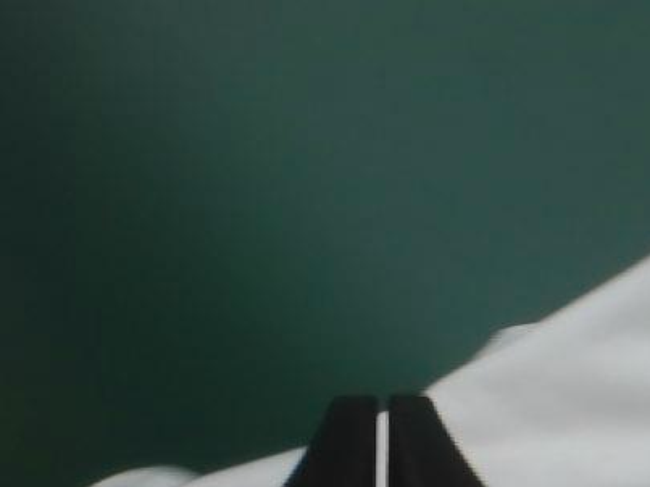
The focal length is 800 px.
Question: Is point (579, 195) less than 200 millimetres from the camera? (yes/no)
Answer: No.

Question: I'd like to know which is nearer the camera: point (221, 33) or point (613, 324).
Answer: Point (613, 324).

Question: Estimate, in the real 3D scene, the distance from point (81, 434) to point (73, 436).
Answer: Approximately 3 millimetres.

Question: Estimate the camera's range to point (81, 434).
Answer: Approximately 280 millimetres.

Question: Tell me how far it is between point (613, 324) and point (550, 273).
Answer: Approximately 27 millimetres.

